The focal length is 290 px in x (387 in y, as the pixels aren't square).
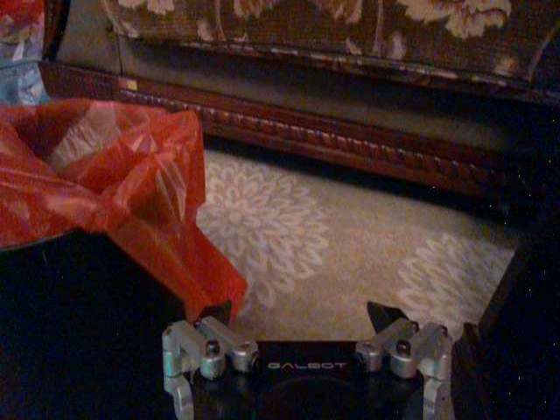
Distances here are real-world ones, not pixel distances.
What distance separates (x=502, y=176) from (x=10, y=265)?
2.704 ft

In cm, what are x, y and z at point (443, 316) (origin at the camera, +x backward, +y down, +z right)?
(-52.9, 14.1, 30.0)

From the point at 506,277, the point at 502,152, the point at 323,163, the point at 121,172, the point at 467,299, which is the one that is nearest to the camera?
the point at 121,172

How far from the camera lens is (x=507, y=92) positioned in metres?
0.51

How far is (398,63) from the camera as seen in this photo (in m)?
0.53

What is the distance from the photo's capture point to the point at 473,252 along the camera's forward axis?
659 millimetres

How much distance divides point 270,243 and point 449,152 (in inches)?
17.35

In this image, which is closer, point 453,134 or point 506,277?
point 506,277

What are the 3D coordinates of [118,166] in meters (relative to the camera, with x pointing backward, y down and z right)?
(-0.277, -0.036, -0.161)

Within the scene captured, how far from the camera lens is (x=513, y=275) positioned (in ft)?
1.20

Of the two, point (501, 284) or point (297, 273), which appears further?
point (297, 273)

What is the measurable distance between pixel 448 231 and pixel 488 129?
19.7cm

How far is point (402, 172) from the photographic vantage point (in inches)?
27.21

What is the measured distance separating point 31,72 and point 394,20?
103.6 cm

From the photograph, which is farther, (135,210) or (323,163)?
(323,163)

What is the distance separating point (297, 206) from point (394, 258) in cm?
24.9

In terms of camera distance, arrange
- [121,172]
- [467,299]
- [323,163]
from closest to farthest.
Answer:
[121,172] < [467,299] < [323,163]

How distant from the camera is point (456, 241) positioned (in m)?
0.68

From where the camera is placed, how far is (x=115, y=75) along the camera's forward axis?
0.79 m

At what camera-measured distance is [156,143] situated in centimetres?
26.8

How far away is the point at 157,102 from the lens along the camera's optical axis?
2.588ft

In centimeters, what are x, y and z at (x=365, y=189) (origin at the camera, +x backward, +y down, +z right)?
(-80.9, -5.6, 23.4)

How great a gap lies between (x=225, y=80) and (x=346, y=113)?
0.31 meters
